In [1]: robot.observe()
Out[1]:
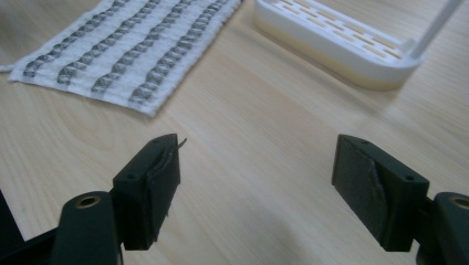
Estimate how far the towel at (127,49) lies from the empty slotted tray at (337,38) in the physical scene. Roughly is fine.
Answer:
190 mm
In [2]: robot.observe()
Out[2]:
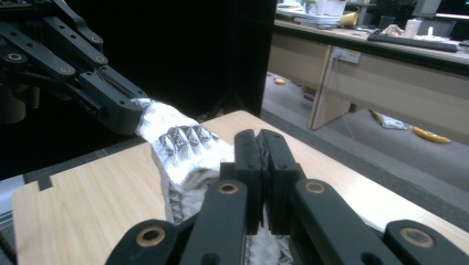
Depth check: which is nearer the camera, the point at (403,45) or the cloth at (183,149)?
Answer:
the cloth at (183,149)
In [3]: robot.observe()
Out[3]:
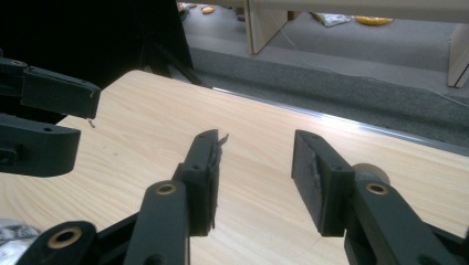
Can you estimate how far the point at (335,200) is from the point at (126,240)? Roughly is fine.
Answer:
61 mm
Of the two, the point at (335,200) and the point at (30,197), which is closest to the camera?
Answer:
the point at (335,200)
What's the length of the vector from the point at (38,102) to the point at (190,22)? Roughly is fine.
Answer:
2392 mm
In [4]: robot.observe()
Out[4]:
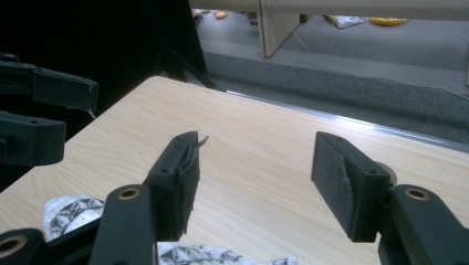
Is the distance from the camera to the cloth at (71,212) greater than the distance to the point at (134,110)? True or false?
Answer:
false
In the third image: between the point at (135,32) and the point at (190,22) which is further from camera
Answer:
the point at (190,22)
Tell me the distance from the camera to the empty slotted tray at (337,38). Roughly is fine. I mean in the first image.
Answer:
204 mm
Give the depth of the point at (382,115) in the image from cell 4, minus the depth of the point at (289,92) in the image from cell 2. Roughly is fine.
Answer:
-1328 mm
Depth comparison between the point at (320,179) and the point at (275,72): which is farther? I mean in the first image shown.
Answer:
the point at (275,72)
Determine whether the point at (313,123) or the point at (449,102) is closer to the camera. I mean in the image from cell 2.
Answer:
the point at (449,102)
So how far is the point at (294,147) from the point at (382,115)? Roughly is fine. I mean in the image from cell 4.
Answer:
1059 mm
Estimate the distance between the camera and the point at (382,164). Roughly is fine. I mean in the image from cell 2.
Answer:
1590 mm
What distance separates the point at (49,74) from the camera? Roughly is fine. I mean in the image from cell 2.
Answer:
138 mm
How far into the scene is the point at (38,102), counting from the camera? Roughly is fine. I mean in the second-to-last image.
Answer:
155 mm
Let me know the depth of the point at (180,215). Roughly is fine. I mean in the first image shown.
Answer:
143 mm
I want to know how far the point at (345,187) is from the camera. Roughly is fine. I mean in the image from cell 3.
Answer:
71 mm
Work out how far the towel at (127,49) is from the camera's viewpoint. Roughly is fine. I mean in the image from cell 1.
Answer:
226 mm
